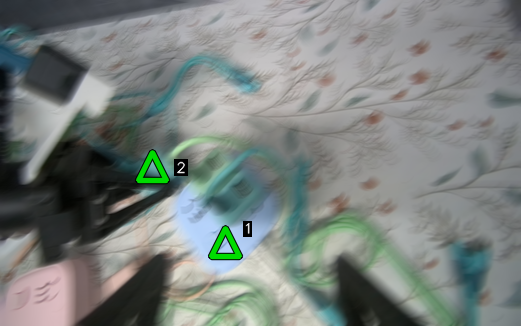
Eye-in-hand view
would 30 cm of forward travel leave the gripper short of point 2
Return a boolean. False
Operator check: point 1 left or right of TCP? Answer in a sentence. Aligning the TCP with point 1 requires a shift to the left.
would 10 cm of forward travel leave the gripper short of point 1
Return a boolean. False
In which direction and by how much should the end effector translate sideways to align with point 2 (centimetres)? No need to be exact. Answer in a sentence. With respect to the gripper tips, the lateral displacement of point 2 is 11 cm to the left.
